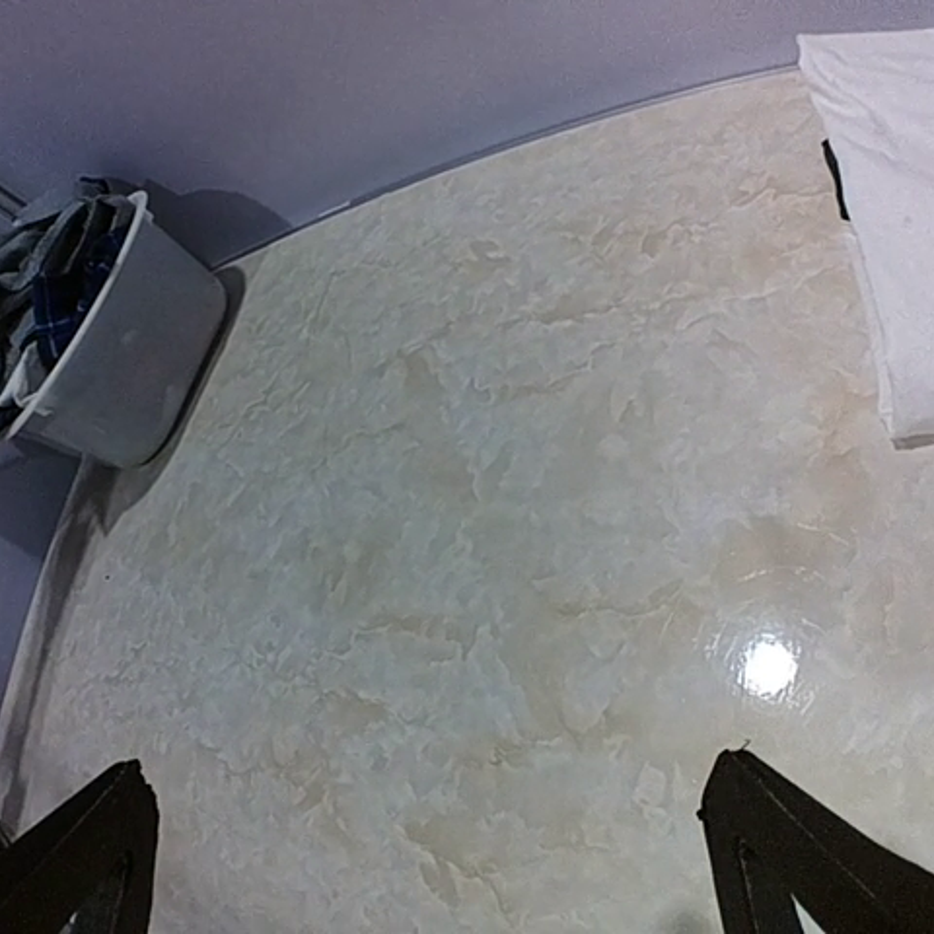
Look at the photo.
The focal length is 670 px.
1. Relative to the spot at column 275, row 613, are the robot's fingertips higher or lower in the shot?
The robot's fingertips are lower in the shot.
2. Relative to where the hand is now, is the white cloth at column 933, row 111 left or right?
Should be right.
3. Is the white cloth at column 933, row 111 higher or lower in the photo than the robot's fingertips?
The white cloth at column 933, row 111 is higher in the photo.
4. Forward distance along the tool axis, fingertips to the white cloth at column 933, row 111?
0.225 m along the approach axis.
